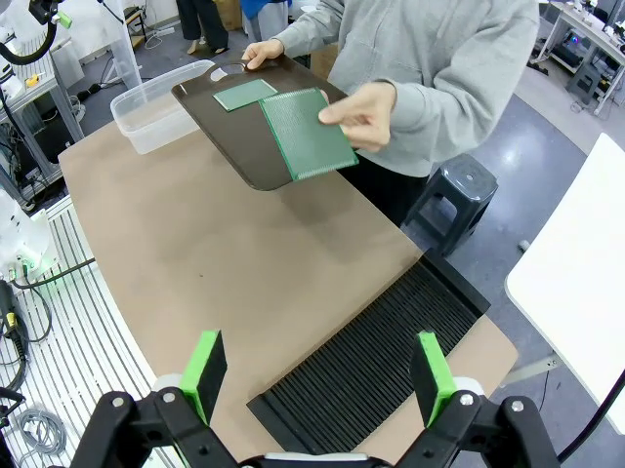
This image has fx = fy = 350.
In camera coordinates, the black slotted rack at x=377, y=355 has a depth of 61.2 centimetres.
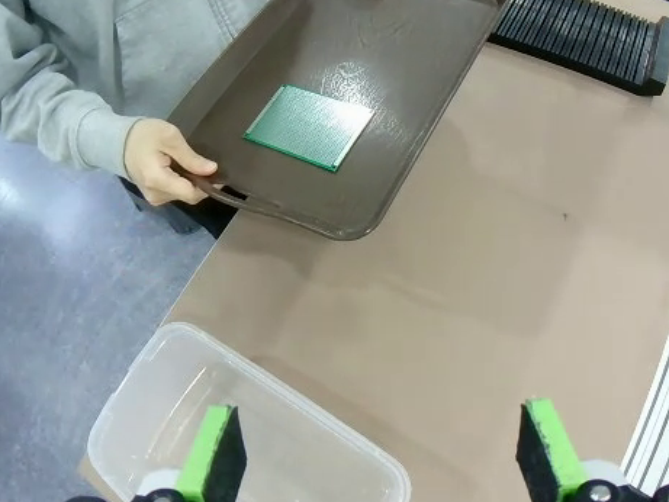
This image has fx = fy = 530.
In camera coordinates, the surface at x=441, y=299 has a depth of 62.7 centimetres.
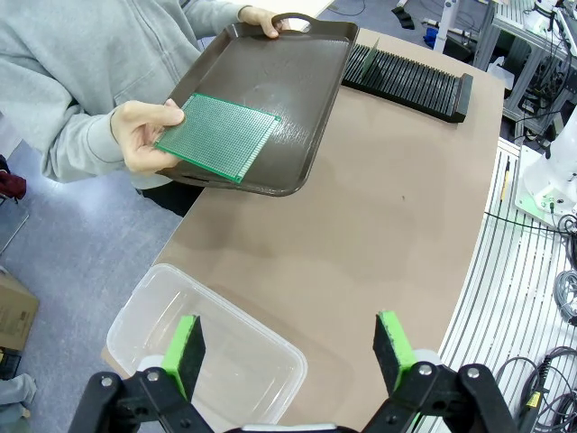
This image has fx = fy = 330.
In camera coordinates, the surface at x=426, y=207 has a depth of 65.4 centimetres.
